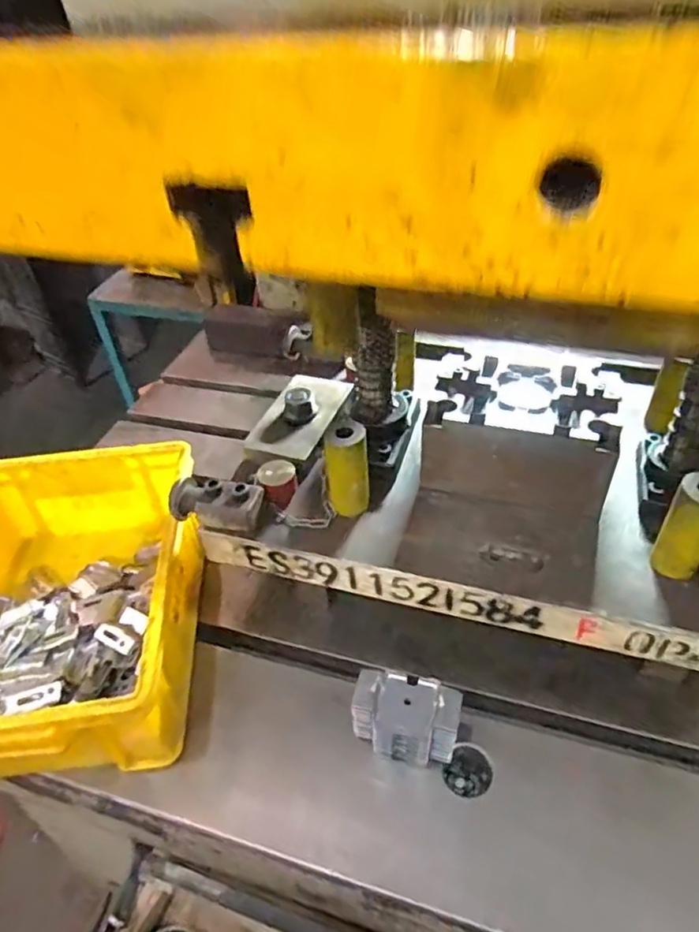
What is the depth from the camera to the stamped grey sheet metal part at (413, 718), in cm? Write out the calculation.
Edges: (350, 707), (459, 727)
Real span across the line of sight ≈ 10.1 cm
Span in the image = √((459 - 350)² + (727 - 707)²) = 111 px
Focal length ≈ 610 px
Distance from the camera = focal length · real span / span in the image = 610 · 10.1 / 111 = 55.5 cm
